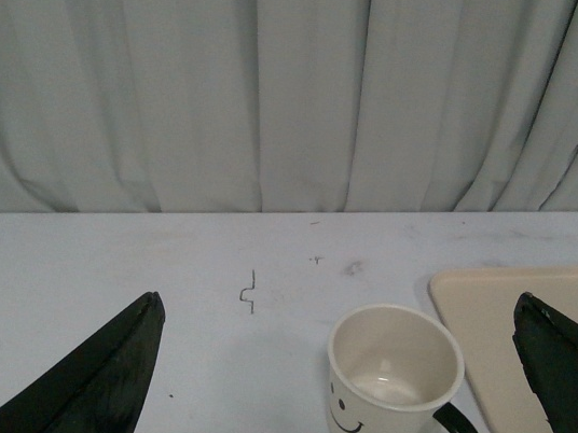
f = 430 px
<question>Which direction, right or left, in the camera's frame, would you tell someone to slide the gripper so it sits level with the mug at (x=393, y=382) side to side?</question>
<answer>right</answer>
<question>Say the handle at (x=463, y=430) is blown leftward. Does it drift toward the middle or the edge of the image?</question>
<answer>the middle</answer>
